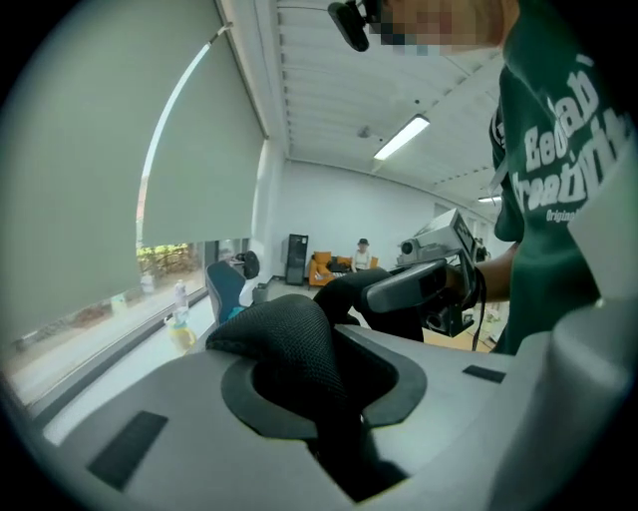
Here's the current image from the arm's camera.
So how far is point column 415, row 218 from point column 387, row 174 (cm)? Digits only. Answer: 151.6
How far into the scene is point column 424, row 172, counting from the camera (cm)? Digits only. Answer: 318.8
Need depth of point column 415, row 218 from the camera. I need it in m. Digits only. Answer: 3.936
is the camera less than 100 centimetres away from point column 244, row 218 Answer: No.
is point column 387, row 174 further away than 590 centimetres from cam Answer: No.
